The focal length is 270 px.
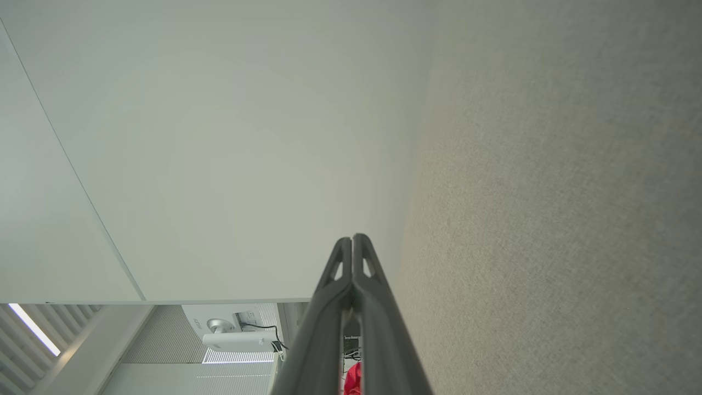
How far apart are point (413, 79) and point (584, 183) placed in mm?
387

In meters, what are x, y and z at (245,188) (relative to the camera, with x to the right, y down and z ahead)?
(-0.217, -0.016, 0.565)

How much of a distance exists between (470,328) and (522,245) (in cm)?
10.7

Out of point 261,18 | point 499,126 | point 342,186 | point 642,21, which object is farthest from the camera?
point 342,186

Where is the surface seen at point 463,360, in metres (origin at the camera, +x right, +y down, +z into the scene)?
(0.107, 0.154, 0.252)

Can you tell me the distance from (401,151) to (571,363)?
0.435m

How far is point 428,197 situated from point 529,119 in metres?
0.190

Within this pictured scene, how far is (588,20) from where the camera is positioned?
12.6 cm

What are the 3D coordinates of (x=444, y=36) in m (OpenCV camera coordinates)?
(0.112, -0.190, 0.318)

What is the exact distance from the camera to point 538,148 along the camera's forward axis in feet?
0.529

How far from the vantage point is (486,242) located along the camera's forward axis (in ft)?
0.702

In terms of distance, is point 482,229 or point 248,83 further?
point 248,83

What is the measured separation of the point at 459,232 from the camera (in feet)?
0.850

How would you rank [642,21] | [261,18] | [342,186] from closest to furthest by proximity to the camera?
[642,21] < [261,18] < [342,186]

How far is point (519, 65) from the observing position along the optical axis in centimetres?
17.7

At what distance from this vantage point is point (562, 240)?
14.5 centimetres

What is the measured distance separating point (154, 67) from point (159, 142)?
142mm

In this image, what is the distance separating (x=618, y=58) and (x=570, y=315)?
127mm

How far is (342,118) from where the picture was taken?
1.627 feet

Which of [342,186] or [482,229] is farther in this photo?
[342,186]

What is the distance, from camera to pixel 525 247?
17.3 centimetres

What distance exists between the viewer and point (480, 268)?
0.224 metres

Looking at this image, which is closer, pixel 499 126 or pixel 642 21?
pixel 642 21
